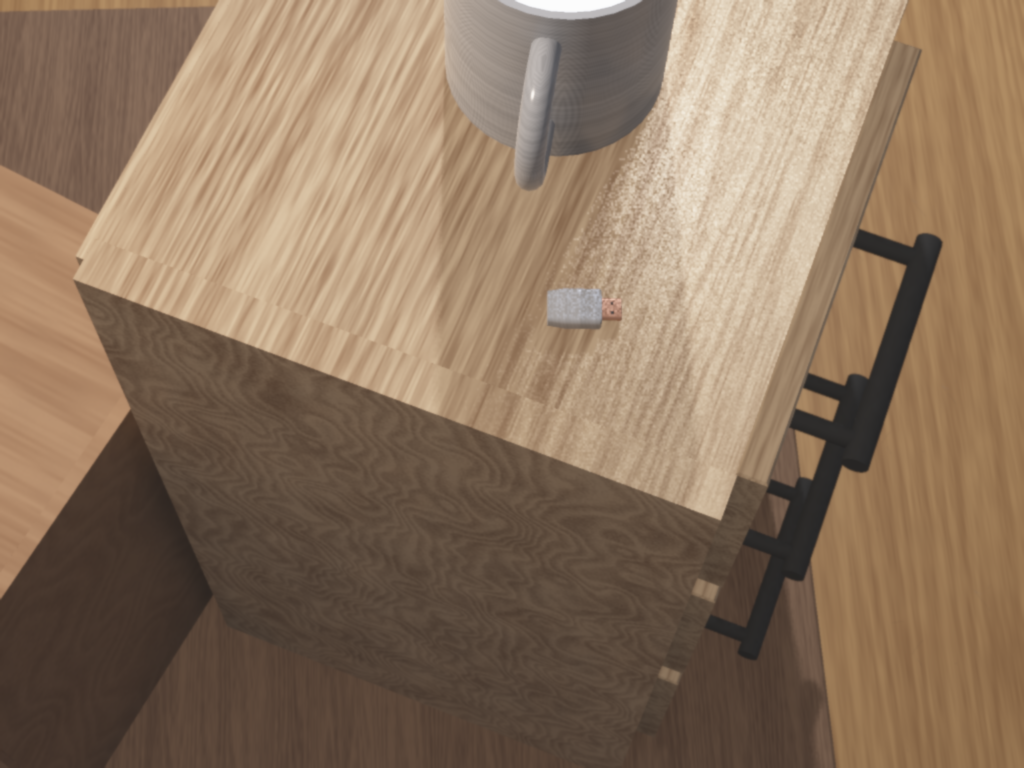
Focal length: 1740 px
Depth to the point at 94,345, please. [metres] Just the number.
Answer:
0.766
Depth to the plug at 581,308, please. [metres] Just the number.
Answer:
0.595
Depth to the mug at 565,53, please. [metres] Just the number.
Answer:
0.569
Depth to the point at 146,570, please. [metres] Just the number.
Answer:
0.873
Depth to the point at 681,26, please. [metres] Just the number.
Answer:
0.652
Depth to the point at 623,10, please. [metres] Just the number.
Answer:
0.554
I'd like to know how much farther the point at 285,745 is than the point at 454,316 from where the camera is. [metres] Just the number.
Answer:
0.368
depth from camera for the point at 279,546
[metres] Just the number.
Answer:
0.804
